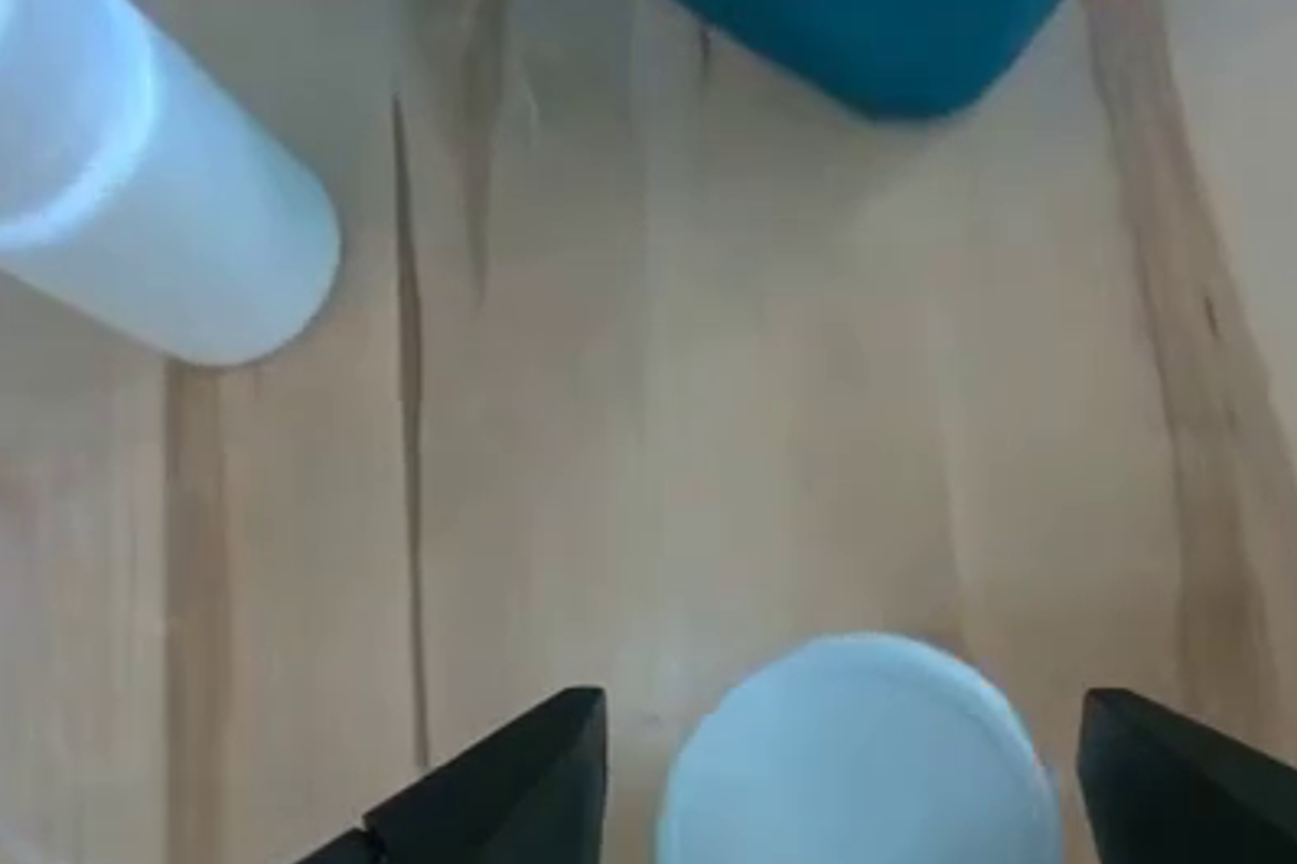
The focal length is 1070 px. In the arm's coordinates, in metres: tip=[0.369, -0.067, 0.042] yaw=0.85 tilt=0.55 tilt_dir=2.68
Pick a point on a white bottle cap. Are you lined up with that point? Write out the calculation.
White bottle cap: at (861, 816)
Spot straight below the gripper: (869, 745)
Offset right in the image ≈ 0.000 m
Offset up in the image ≈ -0.006 m
Image right, in the arm's axes = (cos(yaw), sin(yaw)) = (cos(0.85), sin(0.85)) = (0.660, 0.751)
Image up, in the arm's axes = (-sin(yaw), cos(yaw)) = (-0.751, 0.660)
Move = offset right × image right + offset up × image up = 0.000 × (0.660, 0.751) + (-0.006) × (-0.751, 0.660) = (0.005, -0.004) m
Target = tip + move = (0.369, -0.067) + (0.005, -0.004) = (0.374, -0.071) m
Length of the move = √(0.005² + (-0.004)²) = 0.006 m
Lined up (within 0.02 m)? 0.006 < 0.02, so yes
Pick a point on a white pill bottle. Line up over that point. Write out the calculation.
White pill bottle: at (1, 99)
Spot straight below the gripper: (869, 745)
Offset right in the image ≈ -0.095 m
Offset up in the image ≈ 0.070 m
Image right, in the arm's axes = (cos(yaw), sin(yaw)) = (cos(0.85), sin(0.85)) = (0.660, 0.751)
Image up, in the arm's axes = (-sin(yaw), cos(yaw)) = (-0.751, 0.660)
Move = offset right × image right + offset up × image up = -0.095 × (0.660, 0.751) + 0.070 × (-0.751, 0.660) = (-0.115, -0.025) m
Target = tip + move = (0.369, -0.067) + (-0.115, -0.025) = (0.254, -0.092) m
Length of the move = √((-0.115)² + (-0.025)²) = 0.118 m
Already lined up (within 0.02 m)? 0.118 ≥ 0.02, so no
